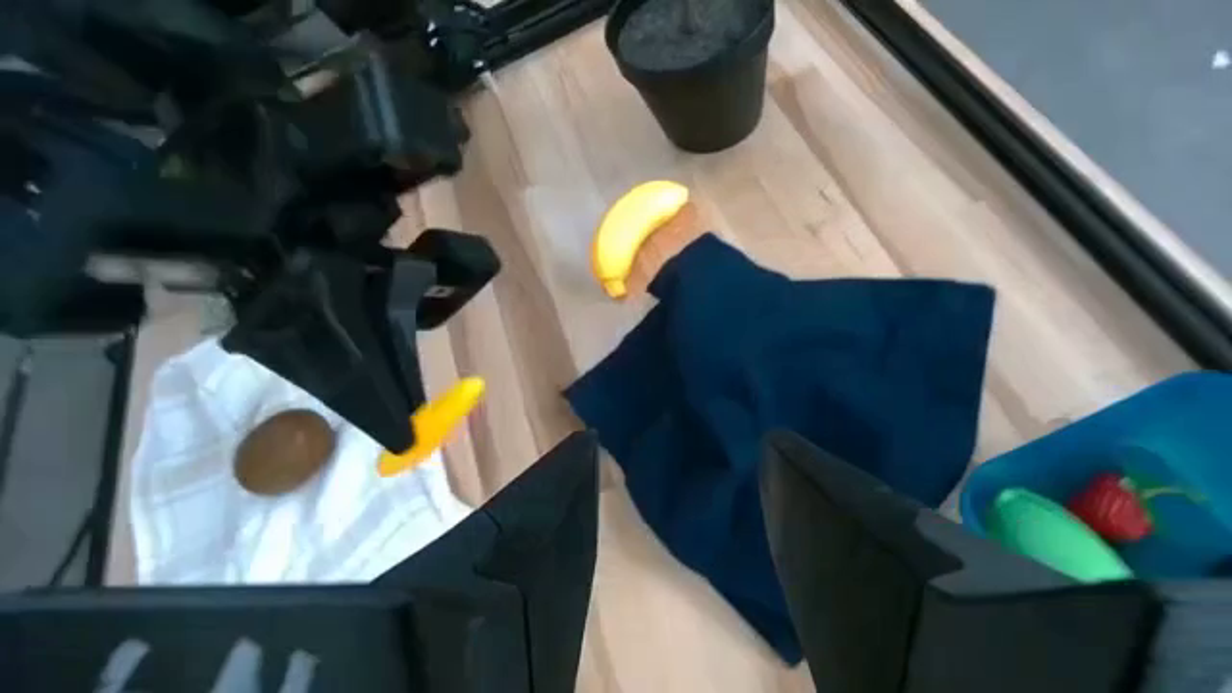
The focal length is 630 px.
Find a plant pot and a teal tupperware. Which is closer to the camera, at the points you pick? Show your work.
Plant pot: pixel (695, 70), depth ~ 40.6 cm
Teal tupperware: pixel (1136, 447), depth ~ 31.7 cm
Compare the depths: 31.7 < 40.6
Closer: teal tupperware
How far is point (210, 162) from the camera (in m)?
0.191
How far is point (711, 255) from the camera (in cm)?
41.0
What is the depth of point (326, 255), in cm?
22.1
